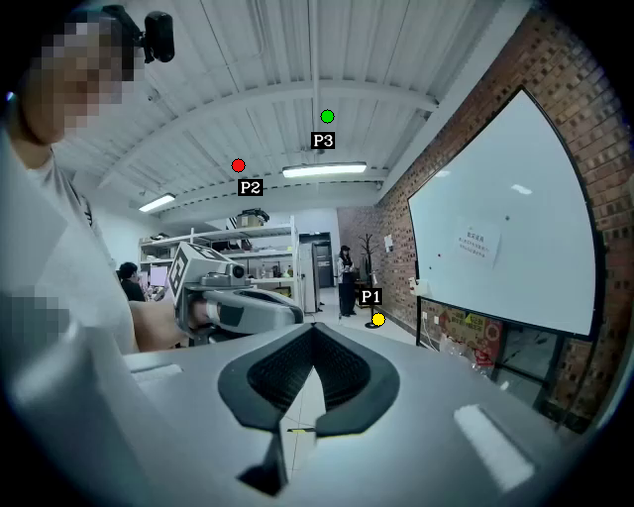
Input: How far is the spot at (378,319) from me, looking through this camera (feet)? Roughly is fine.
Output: Approximately 9 feet
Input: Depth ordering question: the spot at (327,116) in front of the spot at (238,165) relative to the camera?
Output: Yep
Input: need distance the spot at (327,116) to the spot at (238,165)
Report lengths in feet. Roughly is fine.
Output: Approximately 5 feet
